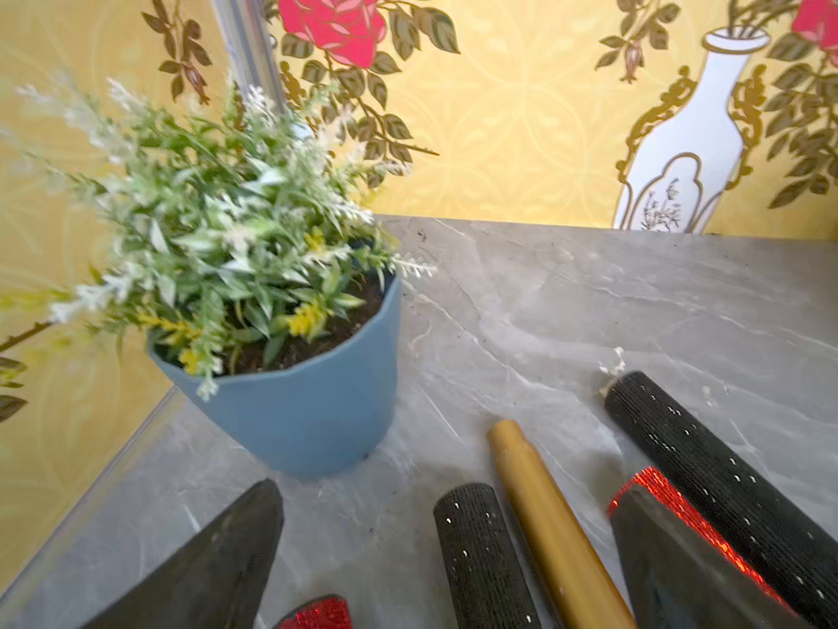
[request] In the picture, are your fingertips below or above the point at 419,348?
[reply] Below.
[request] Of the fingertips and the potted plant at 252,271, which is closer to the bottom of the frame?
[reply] The fingertips.
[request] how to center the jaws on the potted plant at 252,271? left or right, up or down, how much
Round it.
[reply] Left 8cm, then up 4cm.
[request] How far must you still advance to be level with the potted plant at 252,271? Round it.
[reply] ~7cm.
